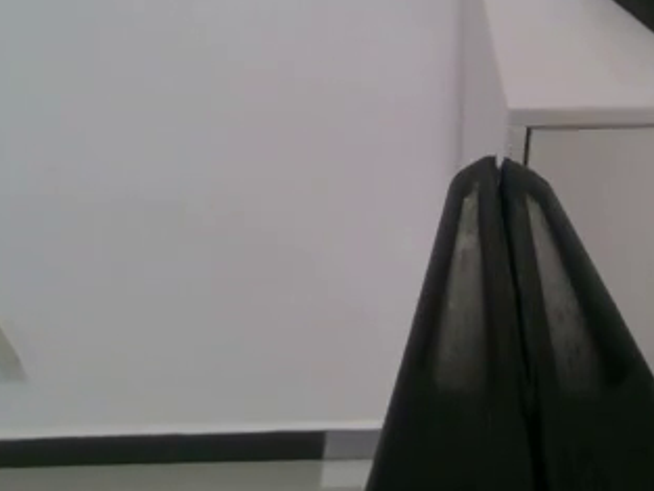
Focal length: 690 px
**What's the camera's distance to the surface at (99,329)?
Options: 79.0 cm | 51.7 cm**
79.0 cm

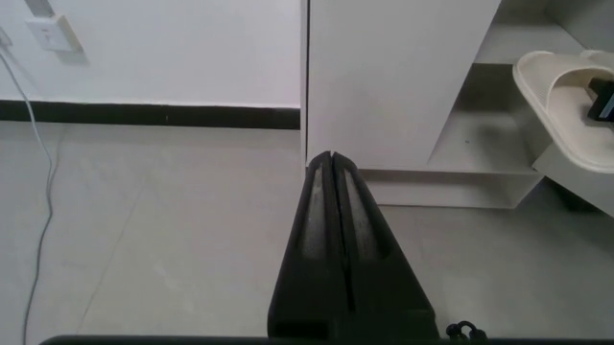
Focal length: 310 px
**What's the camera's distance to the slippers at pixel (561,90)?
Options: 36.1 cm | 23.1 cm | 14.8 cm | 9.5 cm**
36.1 cm

